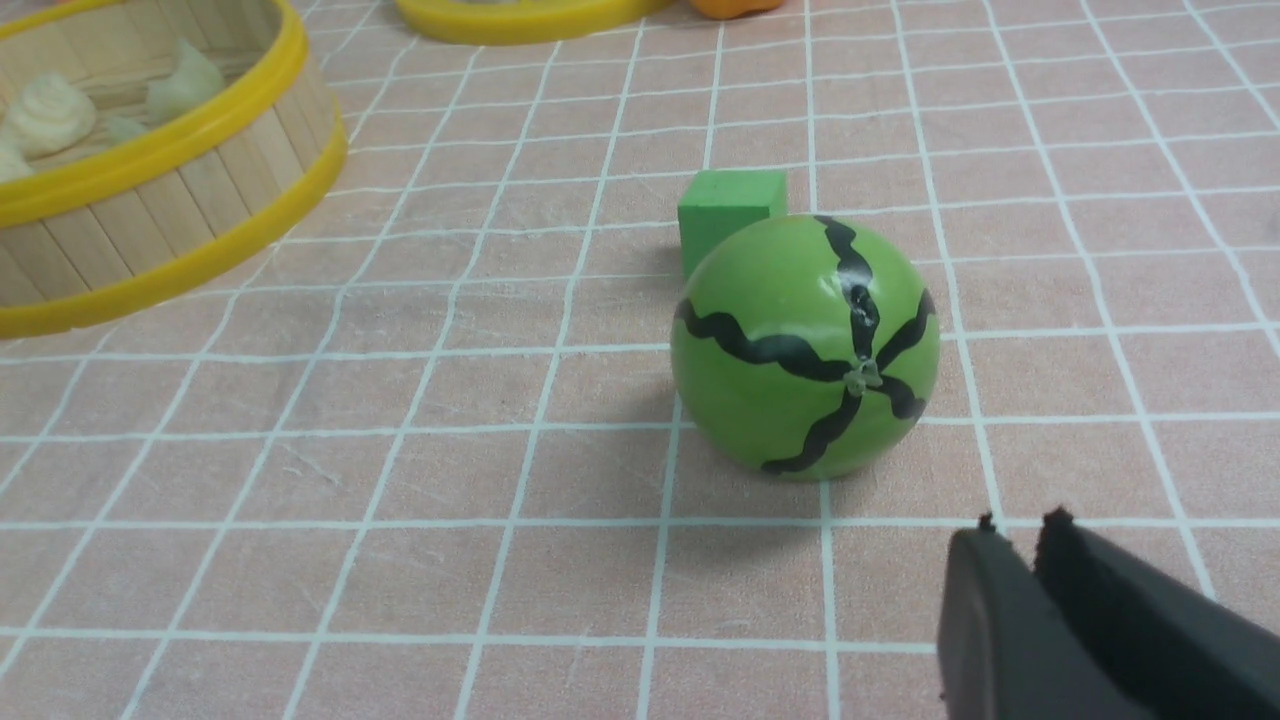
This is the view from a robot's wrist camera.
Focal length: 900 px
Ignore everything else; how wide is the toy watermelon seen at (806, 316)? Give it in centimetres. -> 7.4 centimetres
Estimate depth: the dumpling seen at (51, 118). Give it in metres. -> 0.452 metres
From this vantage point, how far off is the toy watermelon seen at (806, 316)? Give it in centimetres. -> 23.5 centimetres
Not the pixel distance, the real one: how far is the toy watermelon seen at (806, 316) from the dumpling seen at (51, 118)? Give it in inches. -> 16.5 inches
